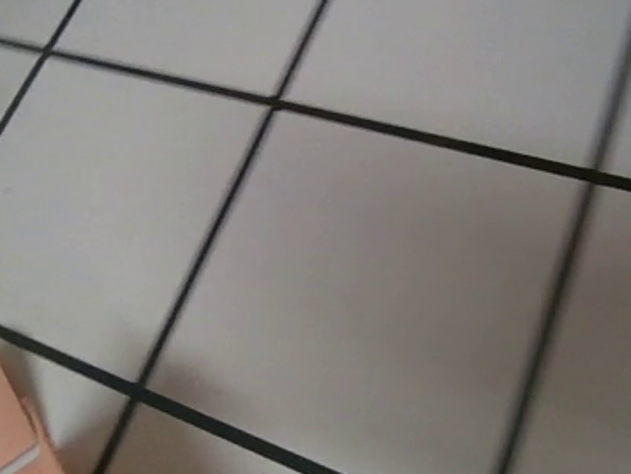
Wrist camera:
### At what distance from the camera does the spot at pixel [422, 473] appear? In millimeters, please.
172

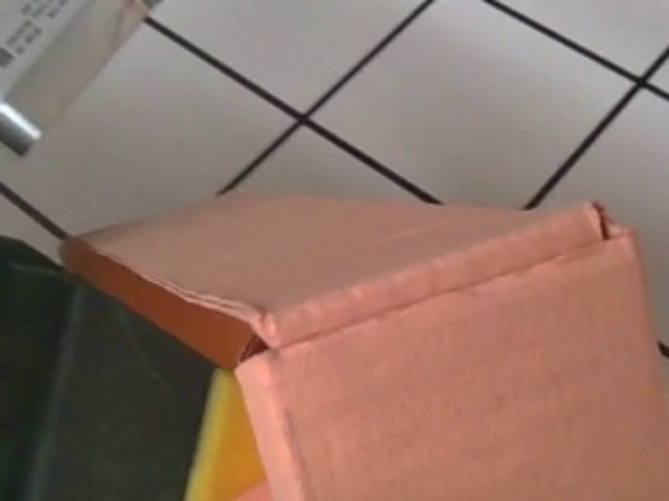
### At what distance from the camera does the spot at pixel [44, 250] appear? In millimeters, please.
362

